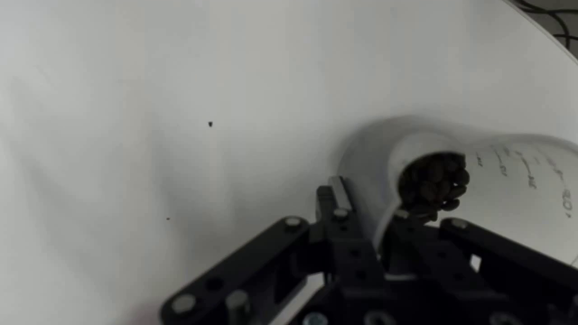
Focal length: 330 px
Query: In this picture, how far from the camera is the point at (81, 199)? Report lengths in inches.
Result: 7.5 in
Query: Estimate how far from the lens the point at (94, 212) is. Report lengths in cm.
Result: 19.3 cm
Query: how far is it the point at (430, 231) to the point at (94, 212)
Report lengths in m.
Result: 0.180 m
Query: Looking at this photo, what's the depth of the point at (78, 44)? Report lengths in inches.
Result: 6.7 in
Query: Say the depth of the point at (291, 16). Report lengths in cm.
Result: 17.0 cm
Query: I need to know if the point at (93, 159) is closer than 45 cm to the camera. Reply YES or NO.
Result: YES
